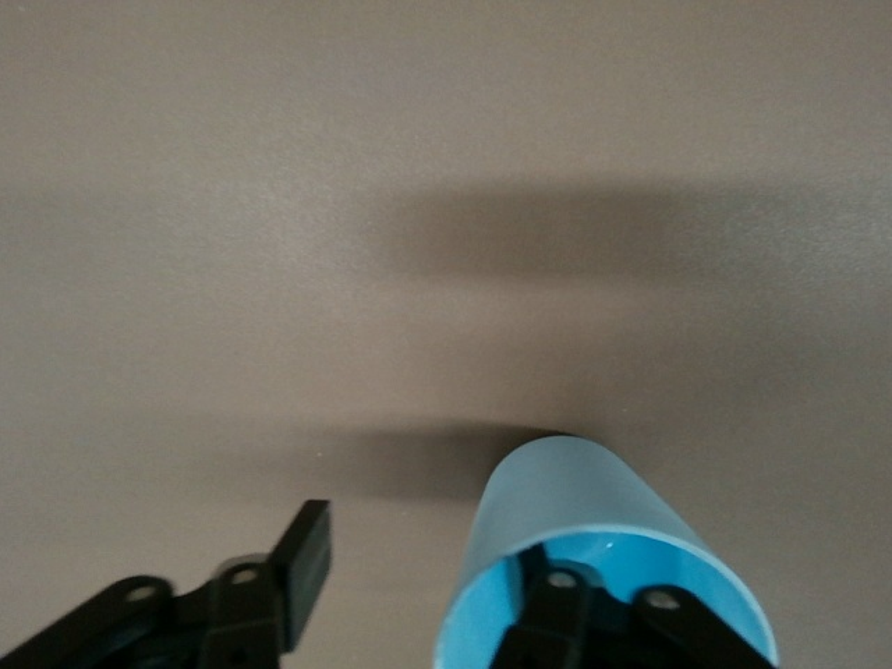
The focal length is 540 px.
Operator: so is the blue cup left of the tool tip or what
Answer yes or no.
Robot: no
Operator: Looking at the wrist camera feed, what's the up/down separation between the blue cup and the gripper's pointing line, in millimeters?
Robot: up by 24 millimetres
